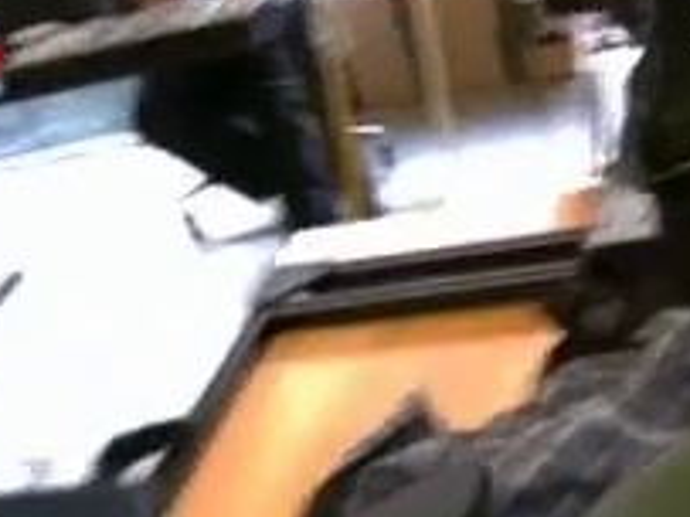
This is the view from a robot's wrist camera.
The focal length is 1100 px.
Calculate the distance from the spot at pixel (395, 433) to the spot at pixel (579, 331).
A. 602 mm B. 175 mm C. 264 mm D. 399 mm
B

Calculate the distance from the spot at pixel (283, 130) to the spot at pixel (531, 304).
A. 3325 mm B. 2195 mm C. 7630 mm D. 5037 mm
B

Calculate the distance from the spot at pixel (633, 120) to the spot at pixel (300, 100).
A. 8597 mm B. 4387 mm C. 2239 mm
C

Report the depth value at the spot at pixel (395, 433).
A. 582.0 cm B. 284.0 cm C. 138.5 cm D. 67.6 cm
D

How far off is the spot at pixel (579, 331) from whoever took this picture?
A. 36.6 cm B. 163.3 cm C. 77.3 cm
C

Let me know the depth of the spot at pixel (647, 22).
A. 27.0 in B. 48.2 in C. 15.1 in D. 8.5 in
A

